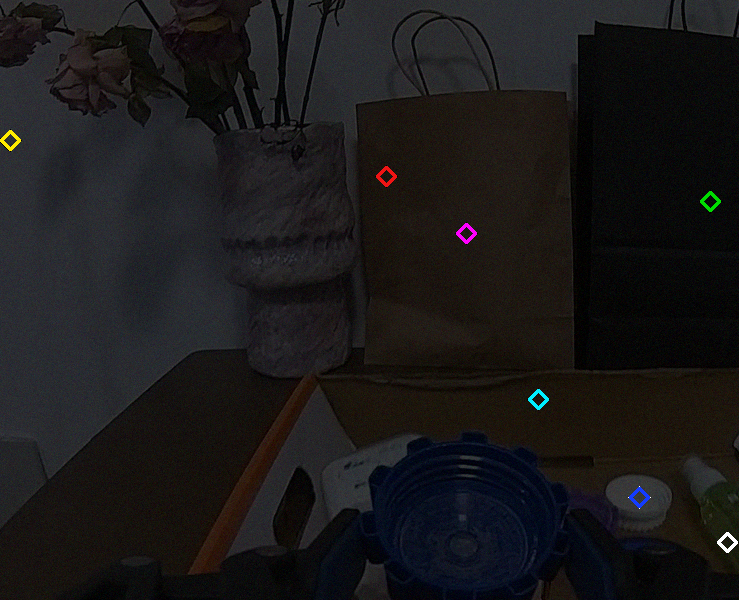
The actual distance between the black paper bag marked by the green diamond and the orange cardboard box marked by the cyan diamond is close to two hundred fifty-seven millimetres.
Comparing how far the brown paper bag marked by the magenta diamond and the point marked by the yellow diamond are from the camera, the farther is the point marked by the yellow diamond.
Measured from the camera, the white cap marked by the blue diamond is three hundred thirty millimetres away.
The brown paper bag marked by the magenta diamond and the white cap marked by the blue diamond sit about three hundred eighteen millimetres from each other.
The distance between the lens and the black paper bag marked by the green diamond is four hundred eighty-two millimetres.
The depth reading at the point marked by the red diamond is six hundred nine millimetres.
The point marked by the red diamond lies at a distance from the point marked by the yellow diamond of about five hundred fifty-one millimetres.
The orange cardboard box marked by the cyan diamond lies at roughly four hundred millimetres from the camera.
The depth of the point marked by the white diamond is two hundred seventy-eight millimetres.
